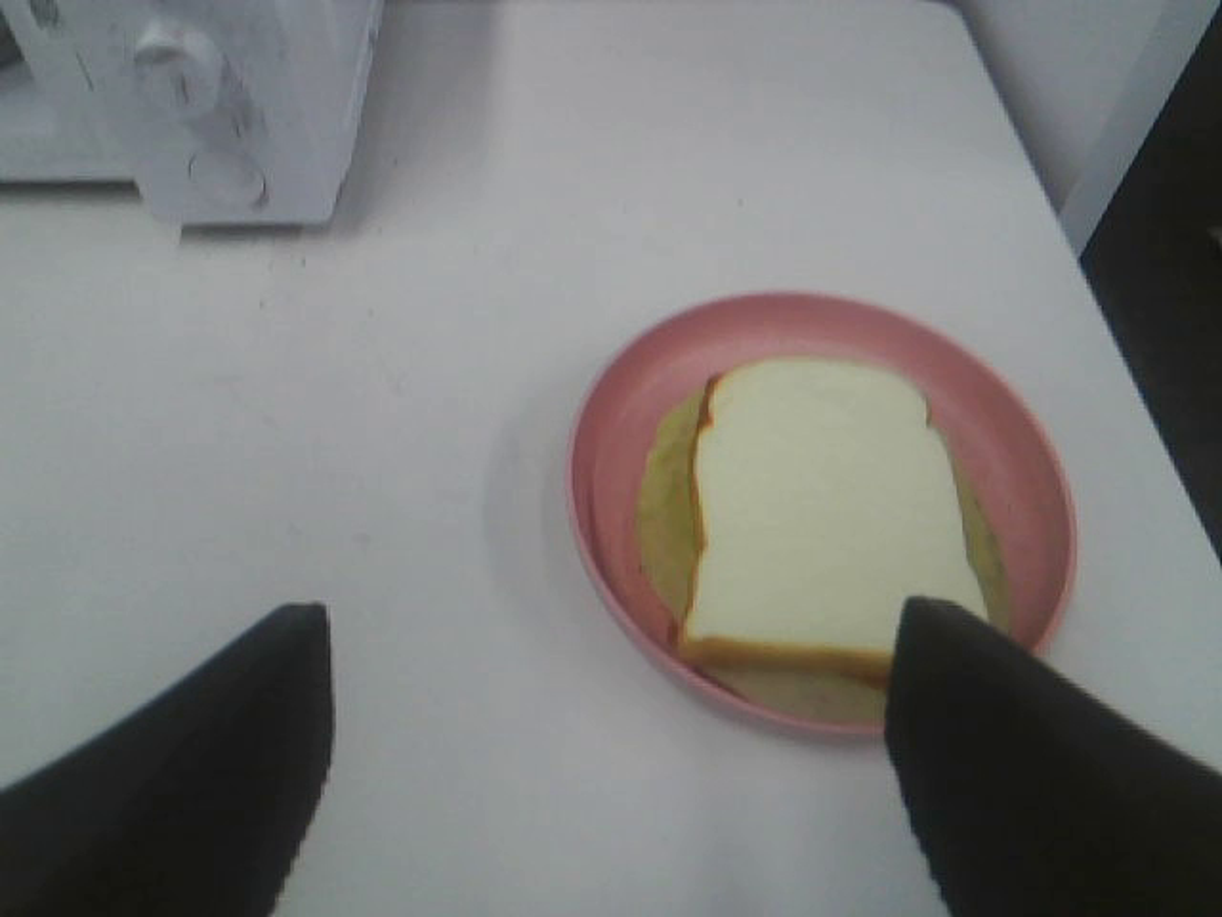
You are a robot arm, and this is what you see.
> Which direction, right or left, would you tug the round button seen at (231, 180) to get it nearer the middle of the image? Answer in JSON.
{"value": "right"}
> Which side of centre would the round button seen at (231, 180) appear on in a copy of this photo wrongly mirrored left-to-right once, left or right? Answer in JSON.
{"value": "right"}
